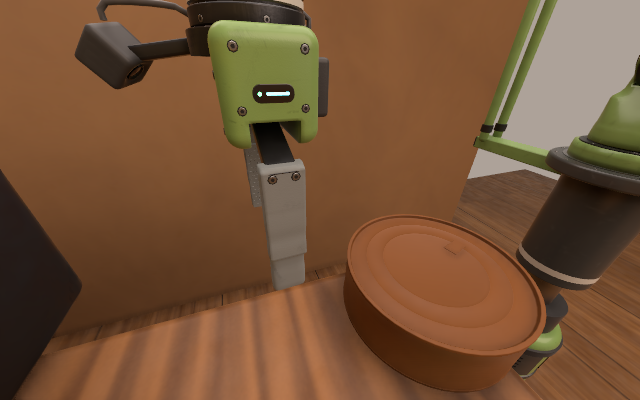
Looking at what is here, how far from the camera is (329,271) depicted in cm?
137.3

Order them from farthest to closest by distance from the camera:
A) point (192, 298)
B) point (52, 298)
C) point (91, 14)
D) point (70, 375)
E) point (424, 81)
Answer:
point (192, 298) > point (424, 81) > point (91, 14) > point (52, 298) > point (70, 375)

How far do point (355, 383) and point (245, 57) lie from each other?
247 millimetres

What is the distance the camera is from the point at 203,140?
840 millimetres

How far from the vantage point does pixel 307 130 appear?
4.69 inches

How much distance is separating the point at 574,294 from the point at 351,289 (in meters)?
1.764

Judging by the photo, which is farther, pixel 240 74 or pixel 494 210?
pixel 494 210

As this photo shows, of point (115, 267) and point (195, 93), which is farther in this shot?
point (115, 267)

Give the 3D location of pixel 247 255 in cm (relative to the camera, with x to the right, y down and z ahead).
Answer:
(-36.4, 27.9, 115.6)

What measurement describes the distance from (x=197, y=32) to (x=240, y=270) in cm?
121.5

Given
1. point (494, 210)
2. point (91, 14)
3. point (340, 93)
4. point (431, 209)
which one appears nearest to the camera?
point (91, 14)

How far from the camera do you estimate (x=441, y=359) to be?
175mm

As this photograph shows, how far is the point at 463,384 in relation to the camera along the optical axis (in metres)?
0.187

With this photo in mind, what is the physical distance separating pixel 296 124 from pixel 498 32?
1417 mm

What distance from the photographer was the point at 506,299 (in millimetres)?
208

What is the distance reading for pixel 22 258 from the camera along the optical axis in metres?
0.206

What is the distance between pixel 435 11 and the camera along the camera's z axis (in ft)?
2.953

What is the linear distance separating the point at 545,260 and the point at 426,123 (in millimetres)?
893

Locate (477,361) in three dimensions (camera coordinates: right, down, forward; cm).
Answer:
(11.6, 11.9, 16.9)

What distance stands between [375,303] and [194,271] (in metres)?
1.133

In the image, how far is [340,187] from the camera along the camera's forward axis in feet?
3.774

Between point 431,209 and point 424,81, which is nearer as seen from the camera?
point 424,81

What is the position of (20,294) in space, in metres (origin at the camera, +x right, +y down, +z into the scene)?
(-0.259, 0.082, 0.199)
